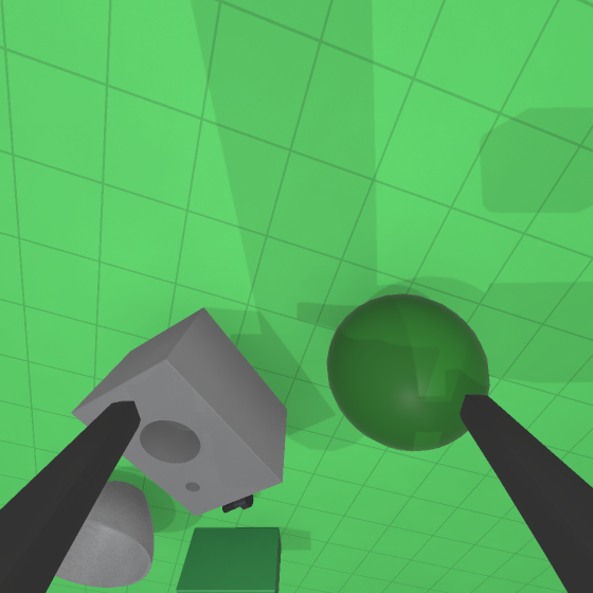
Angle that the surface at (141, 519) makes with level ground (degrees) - 63°
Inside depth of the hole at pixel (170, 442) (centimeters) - 1.9 cm
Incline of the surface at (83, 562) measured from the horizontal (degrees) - 68°
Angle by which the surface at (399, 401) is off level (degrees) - 23°
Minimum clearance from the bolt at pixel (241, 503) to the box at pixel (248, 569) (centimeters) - 3.2 cm
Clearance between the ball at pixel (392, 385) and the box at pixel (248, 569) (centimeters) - 16.4 cm
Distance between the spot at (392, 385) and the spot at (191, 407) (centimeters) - 8.3 cm
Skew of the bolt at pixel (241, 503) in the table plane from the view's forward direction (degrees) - 53°
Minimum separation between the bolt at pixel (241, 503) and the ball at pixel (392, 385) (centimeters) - 13.0 cm
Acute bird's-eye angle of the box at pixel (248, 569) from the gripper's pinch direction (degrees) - 2°
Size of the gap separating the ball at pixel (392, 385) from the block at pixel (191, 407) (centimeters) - 4.4 cm
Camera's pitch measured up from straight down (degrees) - 23°
